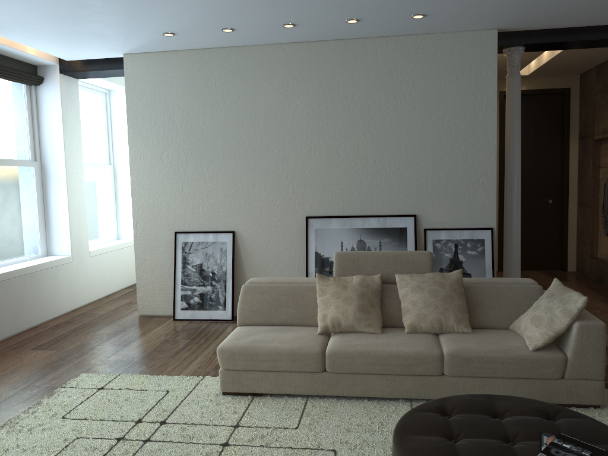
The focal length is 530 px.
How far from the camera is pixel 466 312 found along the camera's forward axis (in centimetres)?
388

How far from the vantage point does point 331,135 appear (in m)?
5.64

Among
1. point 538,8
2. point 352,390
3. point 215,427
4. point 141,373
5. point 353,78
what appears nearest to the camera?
point 215,427

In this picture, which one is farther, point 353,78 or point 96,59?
point 96,59

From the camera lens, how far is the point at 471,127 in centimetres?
542

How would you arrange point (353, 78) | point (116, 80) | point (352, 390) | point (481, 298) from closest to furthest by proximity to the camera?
point (352, 390) < point (481, 298) < point (353, 78) < point (116, 80)

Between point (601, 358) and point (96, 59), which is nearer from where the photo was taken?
point (601, 358)

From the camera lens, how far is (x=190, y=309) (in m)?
5.89

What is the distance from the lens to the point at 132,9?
4407 millimetres

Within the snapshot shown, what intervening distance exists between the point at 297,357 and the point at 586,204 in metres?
5.97

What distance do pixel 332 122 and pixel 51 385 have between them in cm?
362

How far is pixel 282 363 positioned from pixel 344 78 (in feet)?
10.6

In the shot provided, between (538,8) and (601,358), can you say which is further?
(538,8)

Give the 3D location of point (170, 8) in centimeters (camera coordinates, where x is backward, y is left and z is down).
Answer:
(-440, 111, -184)

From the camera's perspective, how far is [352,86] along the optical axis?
556 cm

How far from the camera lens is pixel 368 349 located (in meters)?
3.59

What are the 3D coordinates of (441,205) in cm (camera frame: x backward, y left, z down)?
(-554, -145, -24)

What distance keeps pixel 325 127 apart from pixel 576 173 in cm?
461

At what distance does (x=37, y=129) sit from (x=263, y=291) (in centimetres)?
402

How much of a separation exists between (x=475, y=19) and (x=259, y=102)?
91.3 inches

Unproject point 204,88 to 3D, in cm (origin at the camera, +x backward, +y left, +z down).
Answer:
(-580, 110, -154)

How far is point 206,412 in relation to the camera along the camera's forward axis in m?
3.49

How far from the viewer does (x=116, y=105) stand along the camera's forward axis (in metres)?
8.13
